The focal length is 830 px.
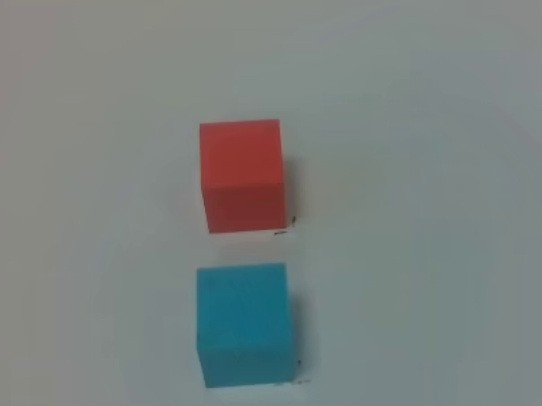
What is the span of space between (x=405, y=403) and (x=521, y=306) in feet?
0.257

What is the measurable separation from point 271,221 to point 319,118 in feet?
0.274

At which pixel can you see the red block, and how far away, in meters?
[241,173], 0.405 meters

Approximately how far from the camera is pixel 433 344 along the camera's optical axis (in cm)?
38.9

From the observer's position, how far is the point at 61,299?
414mm

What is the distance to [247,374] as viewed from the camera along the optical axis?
0.370m

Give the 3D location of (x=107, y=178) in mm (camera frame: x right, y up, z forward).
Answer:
(-88, 13, 459)

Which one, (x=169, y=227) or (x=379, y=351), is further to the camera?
(x=169, y=227)

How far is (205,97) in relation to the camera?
0.493 meters

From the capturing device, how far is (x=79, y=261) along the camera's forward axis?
0.427 meters

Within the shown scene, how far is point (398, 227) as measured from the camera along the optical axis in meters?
0.431

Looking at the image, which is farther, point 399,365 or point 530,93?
point 530,93

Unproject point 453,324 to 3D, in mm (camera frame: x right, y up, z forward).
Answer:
(88, -58, 395)

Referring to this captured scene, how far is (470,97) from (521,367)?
0.174 metres

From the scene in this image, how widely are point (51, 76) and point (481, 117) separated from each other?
25.1cm

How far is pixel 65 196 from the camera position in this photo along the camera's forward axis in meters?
0.452

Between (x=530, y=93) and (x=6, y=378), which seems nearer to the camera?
(x=6, y=378)

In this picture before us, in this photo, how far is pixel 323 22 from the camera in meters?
0.529
